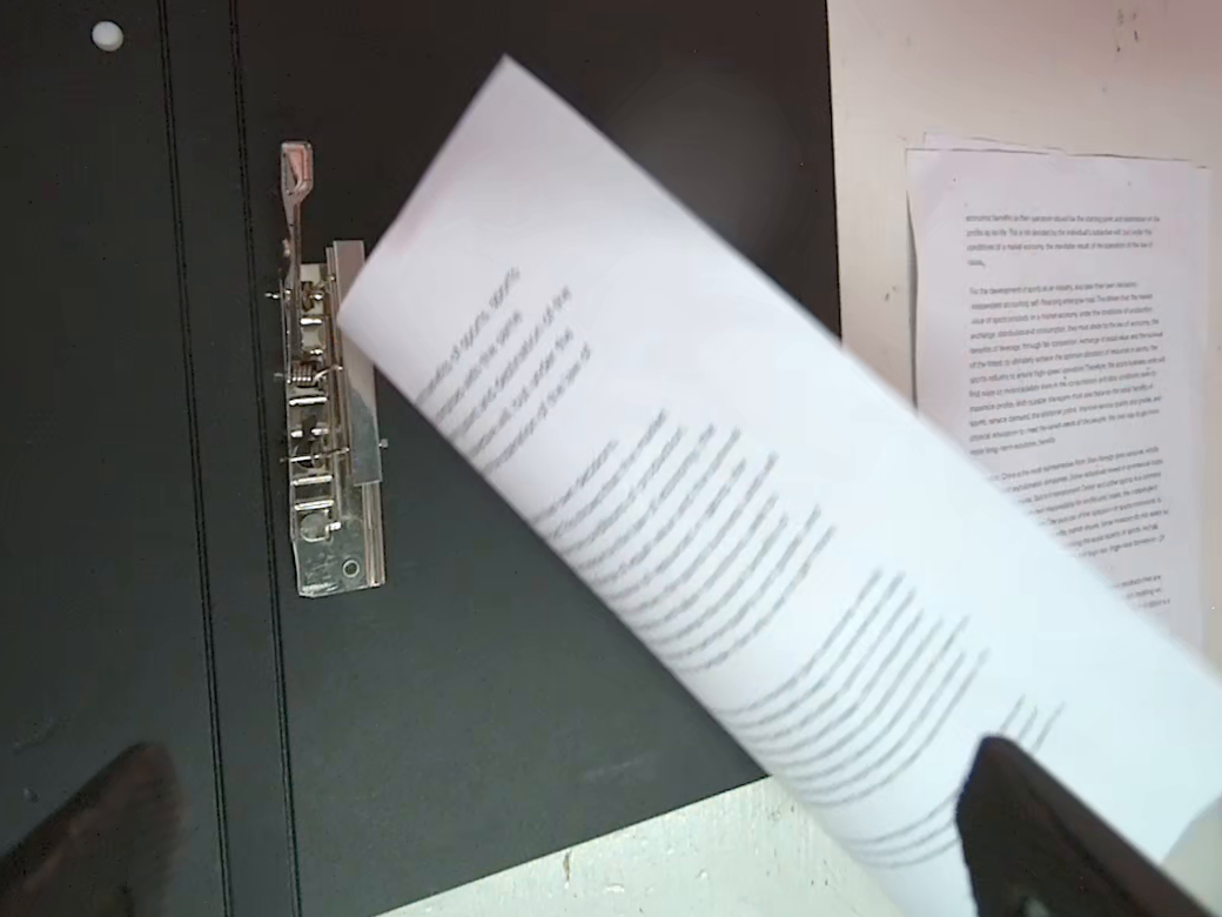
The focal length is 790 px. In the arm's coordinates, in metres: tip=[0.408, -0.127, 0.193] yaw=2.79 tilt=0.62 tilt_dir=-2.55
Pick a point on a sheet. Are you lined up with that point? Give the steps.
Sheet: at (858, 602)
Going straight down, the gripper lands at: (337, 529)
Offset right in the picture ≈ 0.103 m
Offset up in the picture ≈ -0.002 m
Picture right, in the arm's axes = (cos(yaw), sin(yaw)) = (cos(2.79), sin(2.79)) = (-0.939, 0.344)
Picture up, in the arm's axes = (-sin(yaw), cos(yaw)) = (-0.344, -0.939)
Move = offset right × picture right + offset up × picture up = 0.103 × (-0.939, 0.344) + (-0.002) × (-0.344, -0.939) = (-0.096, 0.037) m
Goal = tip + move = (0.408, -0.127) + (-0.096, 0.037) = (0.312, -0.090) m
Length of the move = √((-0.096)² + 0.037²) = 0.103 m
Lined up (within 0.02 m)? 0.103 ≥ 0.02, so no
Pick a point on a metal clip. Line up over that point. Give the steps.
Metal clip: at (326, 372)
Going straight down, the gripper lands at: (337, 529)
Offset right in the picture ≈ -0.004 m
Offset up in the picture ≈ 0.049 m
Picture right, in the arm's axes = (cos(yaw), sin(yaw)) = (cos(2.79), sin(2.79)) = (-0.939, 0.344)
Picture up, in the arm's axes = (-sin(yaw), cos(yaw)) = (-0.344, -0.939)
Move = offset right × picture right + offset up × picture up = -0.004 × (-0.939, 0.344) + 0.049 × (-0.344, -0.939) = (-0.013, -0.047) m
Goal = tip + move = (0.408, -0.127) + (-0.013, -0.047) = (0.395, -0.174) m
Length of the move = √((-0.013)² + (-0.047)²) = 0.049 m
Lined up to begin with (within 0.02 m)? 0.049 ≥ 0.02, so no
